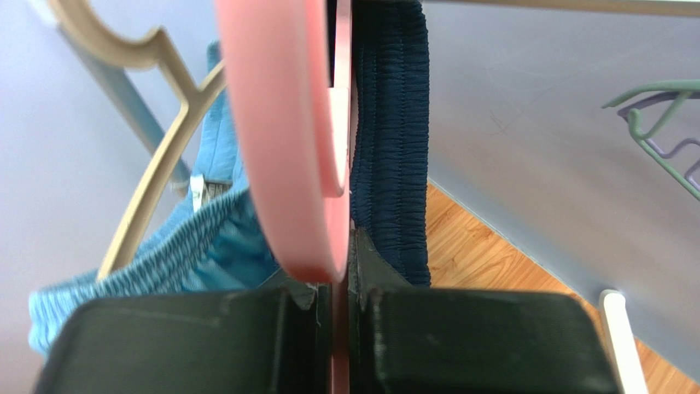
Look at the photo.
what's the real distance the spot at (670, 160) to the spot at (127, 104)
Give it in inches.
Approximately 21.8 inches
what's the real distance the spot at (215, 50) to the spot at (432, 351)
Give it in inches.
Approximately 12.0 inches
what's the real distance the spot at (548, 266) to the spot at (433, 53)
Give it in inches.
Approximately 16.7 inches
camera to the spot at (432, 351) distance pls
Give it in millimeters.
Approximately 31 millimeters
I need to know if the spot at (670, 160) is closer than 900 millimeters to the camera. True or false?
True
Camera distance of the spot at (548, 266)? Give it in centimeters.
Approximately 62.2 centimeters
